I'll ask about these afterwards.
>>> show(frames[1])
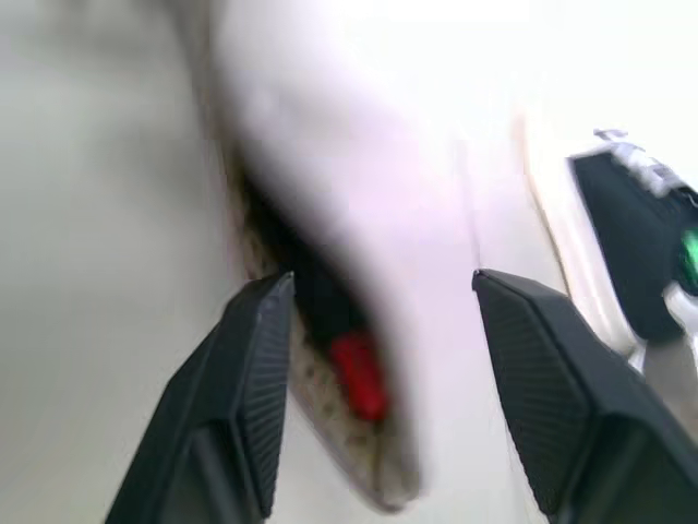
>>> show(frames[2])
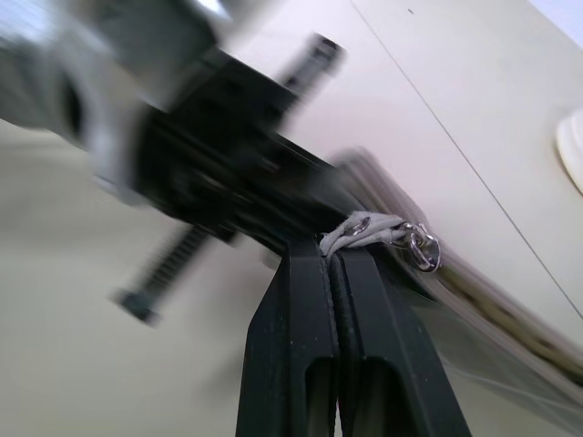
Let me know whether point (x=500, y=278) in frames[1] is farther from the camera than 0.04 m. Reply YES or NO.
YES
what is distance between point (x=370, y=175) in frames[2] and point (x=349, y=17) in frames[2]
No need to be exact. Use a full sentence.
Point (x=370, y=175) in frames[2] and point (x=349, y=17) in frames[2] sit about 0.35 m from each other.
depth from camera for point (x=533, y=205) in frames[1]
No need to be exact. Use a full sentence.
The z-distance from the camera to point (x=533, y=205) in frames[1] is 0.41 m.
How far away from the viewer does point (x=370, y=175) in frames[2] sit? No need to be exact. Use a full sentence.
Along the camera's viewing axis, point (x=370, y=175) in frames[2] is 0.11 m out.
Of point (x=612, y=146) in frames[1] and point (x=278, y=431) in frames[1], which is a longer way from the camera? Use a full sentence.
Of point (x=612, y=146) in frames[1] and point (x=278, y=431) in frames[1], the one with the larger depth is point (x=612, y=146) in frames[1].
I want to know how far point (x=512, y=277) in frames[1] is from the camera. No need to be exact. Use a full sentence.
The distance from the camera to point (x=512, y=277) in frames[1] comes out to 0.09 m.
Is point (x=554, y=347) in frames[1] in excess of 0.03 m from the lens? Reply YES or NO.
YES
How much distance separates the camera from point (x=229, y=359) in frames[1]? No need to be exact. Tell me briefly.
The depth of point (x=229, y=359) in frames[1] is 0.07 m.
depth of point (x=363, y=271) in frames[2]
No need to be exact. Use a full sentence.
The camera sees point (x=363, y=271) in frames[2] at a depth of 0.07 m.
